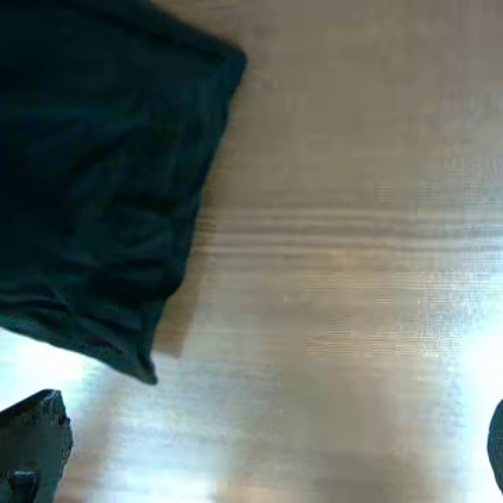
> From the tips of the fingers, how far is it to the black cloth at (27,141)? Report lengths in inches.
about 13.3 inches
